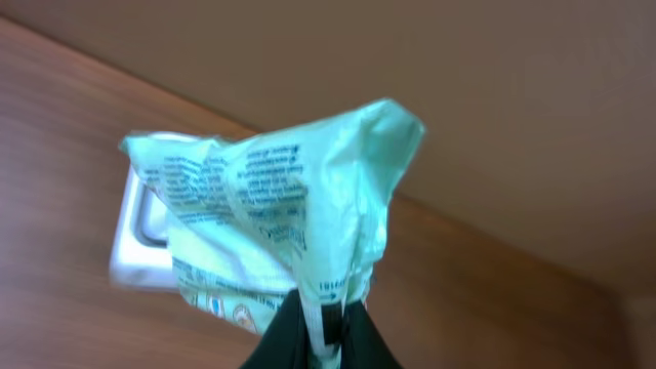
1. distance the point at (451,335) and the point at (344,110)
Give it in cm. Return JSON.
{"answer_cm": 31.9}
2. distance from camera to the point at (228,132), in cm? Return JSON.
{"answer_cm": 39.8}
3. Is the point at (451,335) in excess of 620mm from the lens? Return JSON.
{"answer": false}
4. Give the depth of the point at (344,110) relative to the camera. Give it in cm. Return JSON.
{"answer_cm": 35.1}
